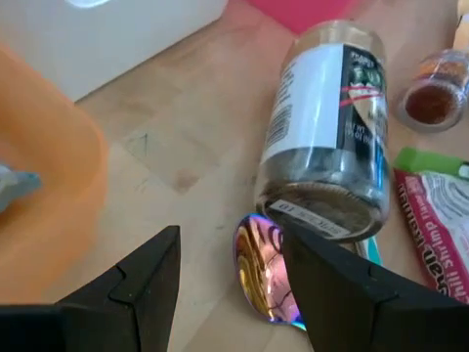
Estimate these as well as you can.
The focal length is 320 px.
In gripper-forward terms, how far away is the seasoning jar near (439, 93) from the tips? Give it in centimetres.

Approx. 11.7 cm

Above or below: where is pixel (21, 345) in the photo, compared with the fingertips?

Below

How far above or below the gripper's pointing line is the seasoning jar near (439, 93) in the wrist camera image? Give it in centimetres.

3.8 cm up

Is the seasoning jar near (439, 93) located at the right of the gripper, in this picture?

Yes

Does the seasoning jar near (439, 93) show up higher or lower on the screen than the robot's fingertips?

Higher

